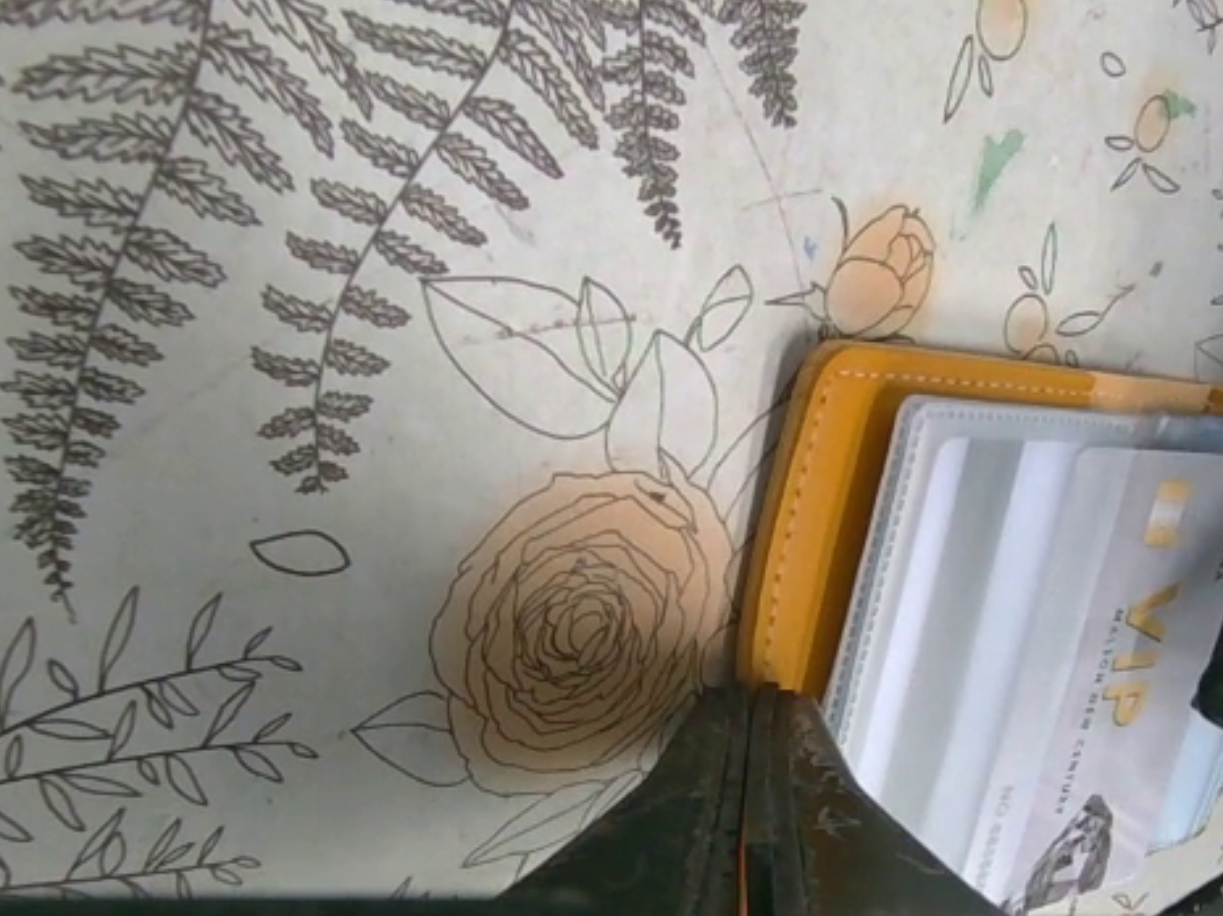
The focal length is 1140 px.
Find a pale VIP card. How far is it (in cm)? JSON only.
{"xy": [1155, 604], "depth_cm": 19.8}
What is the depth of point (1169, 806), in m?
0.230
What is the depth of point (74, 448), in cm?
9.1
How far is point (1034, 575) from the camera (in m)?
0.172
